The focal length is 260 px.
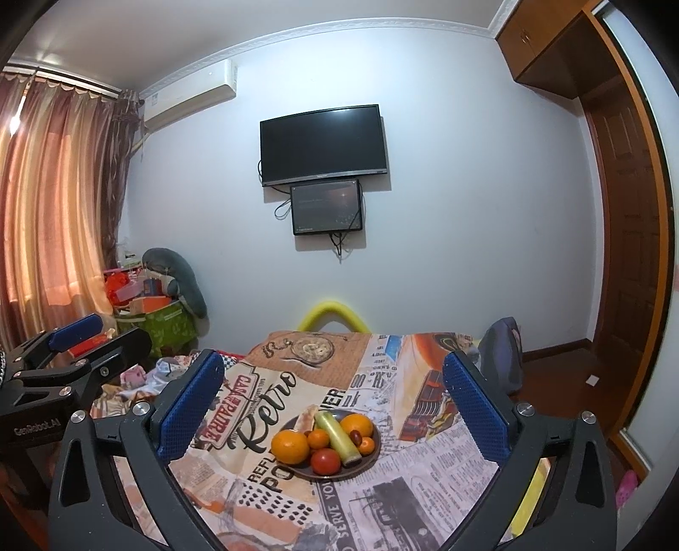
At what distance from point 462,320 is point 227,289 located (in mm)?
1516

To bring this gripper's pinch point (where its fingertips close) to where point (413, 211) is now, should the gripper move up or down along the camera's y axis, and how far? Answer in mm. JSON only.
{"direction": "up", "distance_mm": 427}

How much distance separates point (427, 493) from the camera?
284mm

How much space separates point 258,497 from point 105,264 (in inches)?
80.59

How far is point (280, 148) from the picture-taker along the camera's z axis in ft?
4.487

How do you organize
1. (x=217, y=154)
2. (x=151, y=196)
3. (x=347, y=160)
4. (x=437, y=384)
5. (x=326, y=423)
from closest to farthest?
1. (x=326, y=423)
2. (x=437, y=384)
3. (x=347, y=160)
4. (x=217, y=154)
5. (x=151, y=196)

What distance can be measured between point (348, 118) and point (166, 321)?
1636 mm

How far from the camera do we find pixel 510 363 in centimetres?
117.5

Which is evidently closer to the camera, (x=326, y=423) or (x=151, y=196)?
(x=326, y=423)

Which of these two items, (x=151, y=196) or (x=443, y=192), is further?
(x=151, y=196)

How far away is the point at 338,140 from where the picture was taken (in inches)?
51.97

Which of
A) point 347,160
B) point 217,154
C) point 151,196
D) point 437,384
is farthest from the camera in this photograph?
point 151,196

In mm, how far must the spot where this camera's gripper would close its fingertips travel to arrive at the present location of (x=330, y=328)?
1465

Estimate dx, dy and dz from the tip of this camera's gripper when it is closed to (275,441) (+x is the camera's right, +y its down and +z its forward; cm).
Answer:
(-9.3, 22.9, 24.1)

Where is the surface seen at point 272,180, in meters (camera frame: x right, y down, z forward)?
(-0.340, -0.577, 1.408)

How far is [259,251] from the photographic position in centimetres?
157.1

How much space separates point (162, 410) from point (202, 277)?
1794mm

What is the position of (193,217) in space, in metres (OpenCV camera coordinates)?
(-0.949, -0.437, 1.594)

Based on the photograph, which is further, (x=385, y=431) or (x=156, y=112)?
(x=156, y=112)

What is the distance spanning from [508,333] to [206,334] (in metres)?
1.999

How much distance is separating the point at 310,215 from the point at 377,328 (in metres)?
0.767

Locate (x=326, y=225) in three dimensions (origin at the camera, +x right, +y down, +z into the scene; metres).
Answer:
(-0.025, -0.301, 1.407)

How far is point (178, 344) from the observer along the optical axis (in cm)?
148.7

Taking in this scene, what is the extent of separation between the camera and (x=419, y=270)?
4.778 feet

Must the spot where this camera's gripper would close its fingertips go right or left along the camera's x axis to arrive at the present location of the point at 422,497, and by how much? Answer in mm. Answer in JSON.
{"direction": "right", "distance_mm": 136}

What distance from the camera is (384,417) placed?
0.486 m

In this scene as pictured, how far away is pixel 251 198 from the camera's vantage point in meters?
1.518
